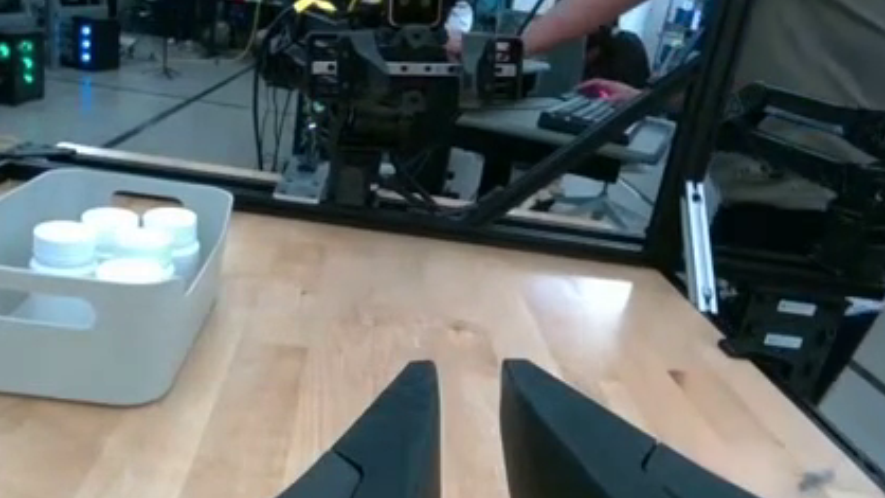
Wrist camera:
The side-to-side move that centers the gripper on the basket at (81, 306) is 7 in to the left.
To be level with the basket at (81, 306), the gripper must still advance 9 in.
